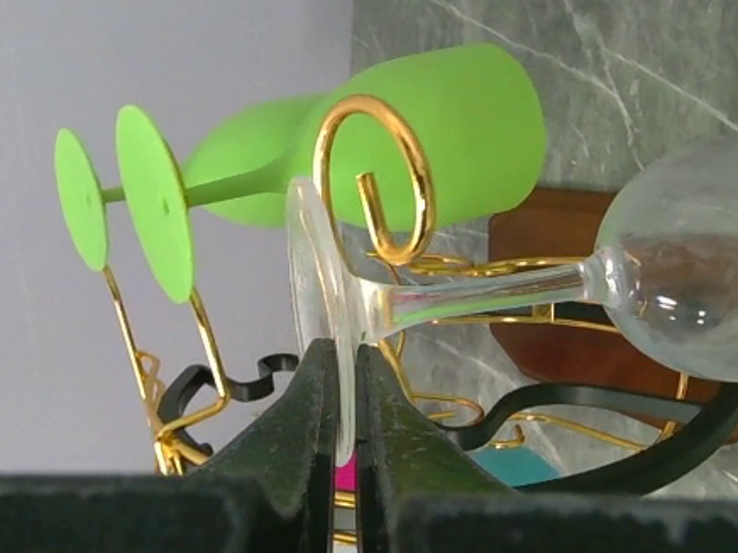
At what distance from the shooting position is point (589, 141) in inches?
16.54

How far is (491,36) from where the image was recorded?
47.5 centimetres

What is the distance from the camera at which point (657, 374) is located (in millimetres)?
387

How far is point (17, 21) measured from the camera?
0.477 metres

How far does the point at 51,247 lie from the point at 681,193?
0.509 meters

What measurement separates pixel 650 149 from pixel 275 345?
0.447 meters

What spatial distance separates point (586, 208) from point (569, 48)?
10.3cm

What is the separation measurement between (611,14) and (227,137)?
237mm

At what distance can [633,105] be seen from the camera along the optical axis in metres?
0.389

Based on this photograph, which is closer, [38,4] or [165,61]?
[38,4]

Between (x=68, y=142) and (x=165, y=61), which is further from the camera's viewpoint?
(x=165, y=61)

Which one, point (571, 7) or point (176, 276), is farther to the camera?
point (571, 7)

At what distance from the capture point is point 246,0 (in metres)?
0.564

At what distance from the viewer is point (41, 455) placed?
0.611 metres

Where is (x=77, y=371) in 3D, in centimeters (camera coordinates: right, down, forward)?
(-26.8, 8.7, 60.2)

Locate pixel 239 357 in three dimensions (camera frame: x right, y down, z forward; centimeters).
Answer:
(-13.6, 8.5, 69.5)

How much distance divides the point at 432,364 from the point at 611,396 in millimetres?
332

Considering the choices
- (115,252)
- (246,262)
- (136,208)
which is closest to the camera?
(136,208)

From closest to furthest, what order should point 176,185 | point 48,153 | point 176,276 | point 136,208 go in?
point 176,185, point 176,276, point 136,208, point 48,153

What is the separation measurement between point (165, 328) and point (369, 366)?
21.37 inches

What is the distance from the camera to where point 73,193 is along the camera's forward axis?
1.157ft

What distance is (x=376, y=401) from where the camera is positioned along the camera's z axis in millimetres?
109

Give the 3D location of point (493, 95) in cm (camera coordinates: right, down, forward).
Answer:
(5.3, -7.8, 28.4)
